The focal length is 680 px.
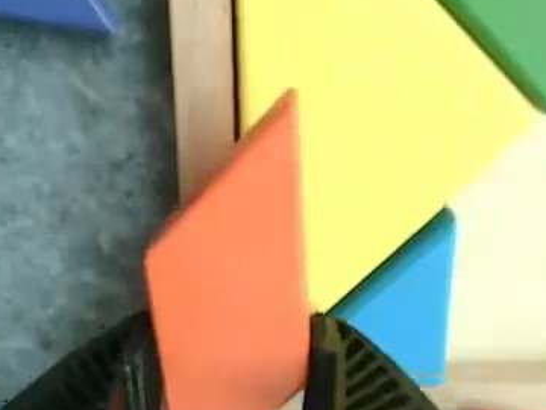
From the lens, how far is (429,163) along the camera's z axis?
0.378 ft

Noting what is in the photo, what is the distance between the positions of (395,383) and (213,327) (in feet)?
0.095

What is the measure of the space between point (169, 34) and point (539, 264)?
0.079 meters

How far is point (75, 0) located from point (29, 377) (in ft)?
0.242

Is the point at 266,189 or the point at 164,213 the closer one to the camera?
the point at 266,189

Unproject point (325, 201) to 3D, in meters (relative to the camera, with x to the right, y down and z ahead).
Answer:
(0.009, -0.001, 0.116)

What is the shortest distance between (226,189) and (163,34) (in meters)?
0.031

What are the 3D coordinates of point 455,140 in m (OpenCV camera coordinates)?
(0.030, -0.010, 0.114)

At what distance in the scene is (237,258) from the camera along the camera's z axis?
10.5 cm

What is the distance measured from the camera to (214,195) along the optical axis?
101mm

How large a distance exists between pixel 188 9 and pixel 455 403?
8.6 cm

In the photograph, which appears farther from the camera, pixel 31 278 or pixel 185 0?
pixel 31 278

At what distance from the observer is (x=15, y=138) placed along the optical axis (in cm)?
11.7

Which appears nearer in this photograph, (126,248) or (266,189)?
(266,189)

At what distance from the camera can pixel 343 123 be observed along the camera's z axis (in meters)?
0.112

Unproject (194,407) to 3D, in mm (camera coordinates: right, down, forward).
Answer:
(-13, 34, 114)

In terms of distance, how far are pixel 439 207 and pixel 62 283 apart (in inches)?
2.73

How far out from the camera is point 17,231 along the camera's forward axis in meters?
0.122

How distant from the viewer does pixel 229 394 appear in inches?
4.48

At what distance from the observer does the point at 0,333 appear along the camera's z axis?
5.06 inches

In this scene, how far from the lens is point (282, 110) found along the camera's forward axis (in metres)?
0.100
